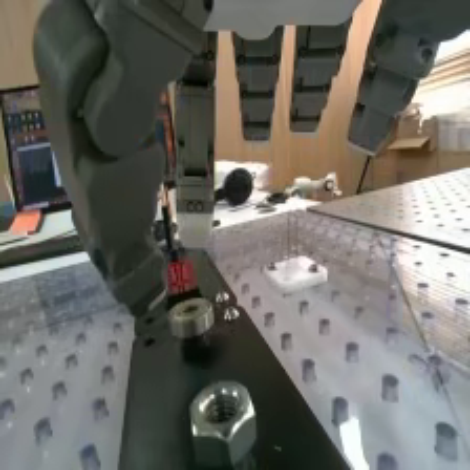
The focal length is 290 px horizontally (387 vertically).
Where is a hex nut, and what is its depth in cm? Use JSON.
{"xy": [229, 433], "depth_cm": 7.7}
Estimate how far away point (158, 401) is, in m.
0.119
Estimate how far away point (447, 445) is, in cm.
9.3
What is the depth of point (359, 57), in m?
3.002
